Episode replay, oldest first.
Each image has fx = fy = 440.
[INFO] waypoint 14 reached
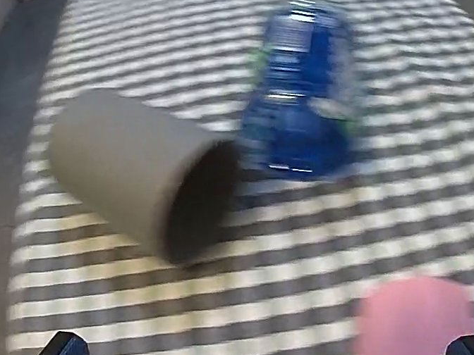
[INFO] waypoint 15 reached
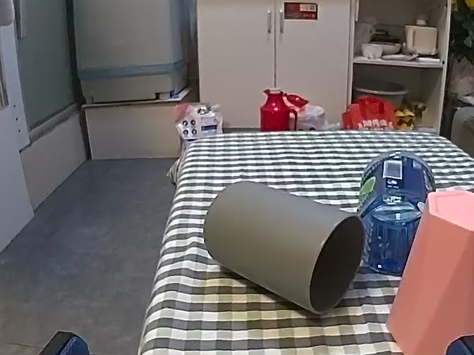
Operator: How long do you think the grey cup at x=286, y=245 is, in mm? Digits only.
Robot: 118
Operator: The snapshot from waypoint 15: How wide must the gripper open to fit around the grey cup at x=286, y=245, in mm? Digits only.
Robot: 68
